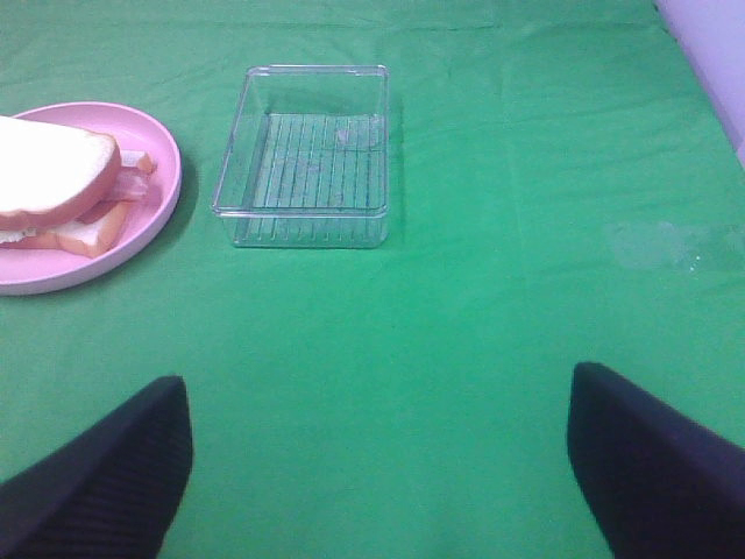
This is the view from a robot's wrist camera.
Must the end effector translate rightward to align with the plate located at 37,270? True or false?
false
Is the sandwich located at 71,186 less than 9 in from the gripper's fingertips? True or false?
false
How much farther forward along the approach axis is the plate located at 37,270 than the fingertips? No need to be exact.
12 in
